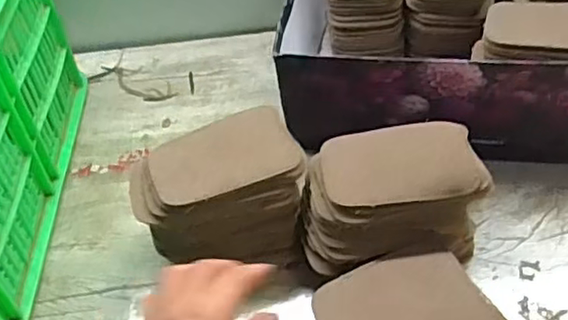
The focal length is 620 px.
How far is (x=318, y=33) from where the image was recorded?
78.7cm

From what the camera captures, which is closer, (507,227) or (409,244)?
(409,244)

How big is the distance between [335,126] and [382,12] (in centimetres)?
14.3

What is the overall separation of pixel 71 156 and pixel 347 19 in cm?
34.1

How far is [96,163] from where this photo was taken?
0.69 meters

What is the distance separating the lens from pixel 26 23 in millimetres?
642

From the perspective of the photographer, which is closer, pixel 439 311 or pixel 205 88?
pixel 439 311

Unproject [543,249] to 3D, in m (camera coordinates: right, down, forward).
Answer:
(0.228, 0.078, 0.536)

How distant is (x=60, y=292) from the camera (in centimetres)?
56.9

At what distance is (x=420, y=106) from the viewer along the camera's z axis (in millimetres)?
587

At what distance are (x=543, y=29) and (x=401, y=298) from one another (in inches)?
10.89

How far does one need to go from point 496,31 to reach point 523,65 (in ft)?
0.17

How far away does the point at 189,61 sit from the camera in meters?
0.83

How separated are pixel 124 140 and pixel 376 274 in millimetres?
367

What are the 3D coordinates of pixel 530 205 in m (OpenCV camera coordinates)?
(0.231, 0.042, 0.574)

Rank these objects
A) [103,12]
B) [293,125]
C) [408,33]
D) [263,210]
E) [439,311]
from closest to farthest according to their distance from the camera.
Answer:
[439,311] → [263,210] → [293,125] → [408,33] → [103,12]

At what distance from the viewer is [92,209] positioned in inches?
25.19

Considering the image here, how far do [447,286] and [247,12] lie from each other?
590 millimetres

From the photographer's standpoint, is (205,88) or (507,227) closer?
(507,227)

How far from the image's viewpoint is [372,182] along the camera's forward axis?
0.49 metres

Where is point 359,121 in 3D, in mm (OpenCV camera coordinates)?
(74, -38, 613)

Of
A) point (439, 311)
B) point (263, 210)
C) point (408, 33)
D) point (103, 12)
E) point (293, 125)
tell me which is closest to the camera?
point (439, 311)

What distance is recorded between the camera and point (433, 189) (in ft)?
1.57
